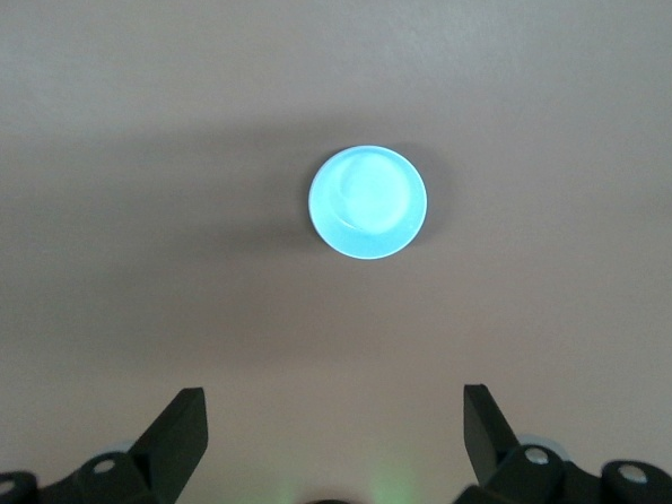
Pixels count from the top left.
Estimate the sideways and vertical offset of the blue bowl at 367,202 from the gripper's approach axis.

right: 18mm, up: 57mm

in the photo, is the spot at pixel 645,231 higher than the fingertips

yes

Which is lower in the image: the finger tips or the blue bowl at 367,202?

the finger tips

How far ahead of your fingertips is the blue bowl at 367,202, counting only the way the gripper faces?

approx. 342mm

